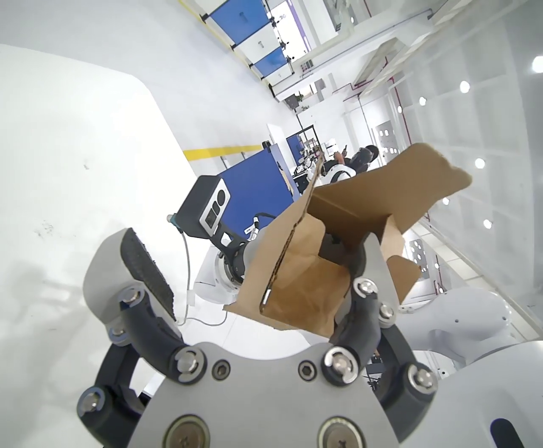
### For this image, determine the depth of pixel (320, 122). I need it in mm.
Close to 6966mm.

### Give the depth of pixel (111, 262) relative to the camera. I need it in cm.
Close to 7.9cm.

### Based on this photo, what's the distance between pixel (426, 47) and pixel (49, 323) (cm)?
Roughly 790.9cm.

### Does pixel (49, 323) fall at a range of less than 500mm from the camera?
Yes.

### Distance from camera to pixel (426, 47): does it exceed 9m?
No.

